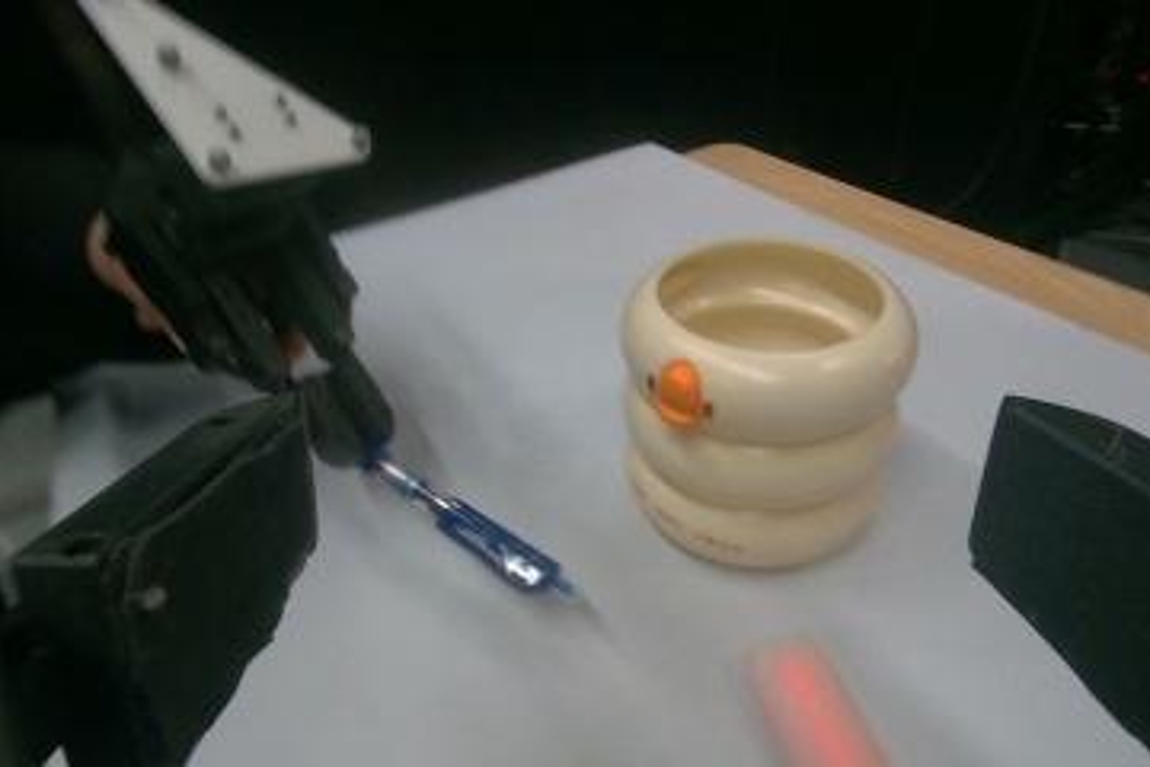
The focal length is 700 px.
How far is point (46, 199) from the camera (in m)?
0.292
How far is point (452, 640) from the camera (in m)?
0.257
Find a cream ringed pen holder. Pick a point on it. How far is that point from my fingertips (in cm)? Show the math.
Where the fingertips would meet: at (626, 423), depth ≈ 11.2 cm
Cream ringed pen holder: at (768, 333), depth ≈ 29.6 cm
Forward = object depth - fingertip depth = 29.6 - 11.2 = 18.4 cm
Right of the fingertips ≈ 7.5 cm
Down from the fingertips ≈ -2.7 cm
Total distance = √(forward² + right² + down²) = √(18.4² + 7.5² + (-2.7)²) = 20.1 cm
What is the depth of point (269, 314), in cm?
28.8
